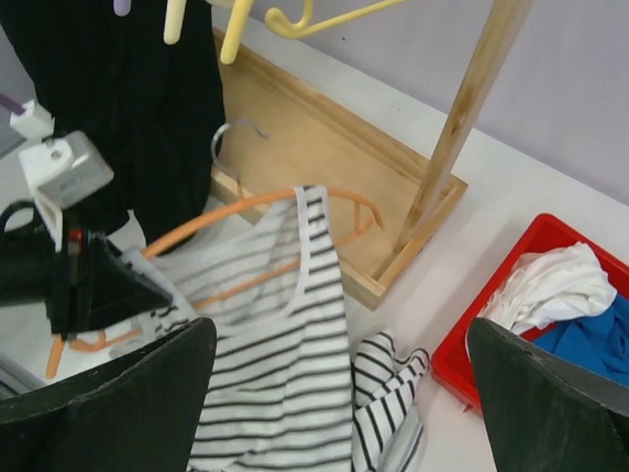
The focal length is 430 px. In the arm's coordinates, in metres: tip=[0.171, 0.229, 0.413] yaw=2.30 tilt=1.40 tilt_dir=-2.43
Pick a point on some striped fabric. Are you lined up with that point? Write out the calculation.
Striped fabric: pixel (309, 428)
Going straight down, the gripper lands at: (311, 456)
Offset right in the image ≈ -0.003 m
Offset up in the image ≈ 0.027 m
Image right, in the arm's axes = (cos(yaw), sin(yaw)) = (cos(2.30), sin(2.30)) = (-0.666, 0.746)
Image up, in the arm's axes = (-sin(yaw), cos(yaw)) = (-0.746, -0.666)
Move = offset right * image right + offset up * image up = -0.003 * (-0.666, 0.746) + 0.027 * (-0.746, -0.666) = (-0.018, -0.020) m
New position = tip + move = (0.171, 0.229) + (-0.018, -0.020) = (0.153, 0.209) m
Length of the move = sqrt((-0.018)^2 + (-0.020)^2) = 0.027 m
Lined up (within 0.02 m)? 0.027 >= 0.02, so no
